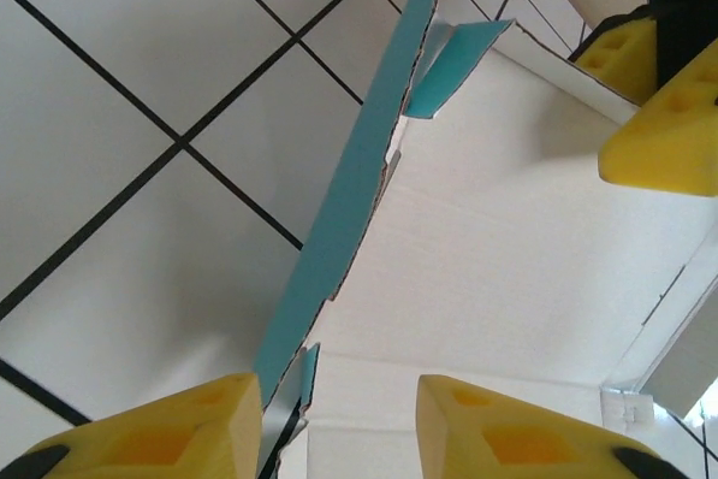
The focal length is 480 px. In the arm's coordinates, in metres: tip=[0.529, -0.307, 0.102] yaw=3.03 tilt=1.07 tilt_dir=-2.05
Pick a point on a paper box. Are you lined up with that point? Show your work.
Paper box: at (473, 254)
Where the gripper would land, going straight down: (195, 430)
Gap right in the picture: about 0.091 m
Gap up in the picture: about 0.068 m
Picture right, in the arm's axes = (cos(yaw), sin(yaw)) = (cos(3.03), sin(3.03)) = (-0.994, 0.111)
Picture up, in the arm's axes = (-sin(yaw), cos(yaw)) = (-0.111, -0.994)
Move = gap right * picture right + gap up * picture up = 0.091 * (-0.994, 0.111) + 0.068 * (-0.111, -0.994) = (-0.098, -0.057) m
Goal = tip + move = (0.529, -0.307) + (-0.098, -0.057) = (0.431, -0.364) m
Length of the move = sqrt((-0.098)^2 + (-0.057)^2) = 0.113 m
Lined up (within 0.02 m)? 0.113 >= 0.02, so no
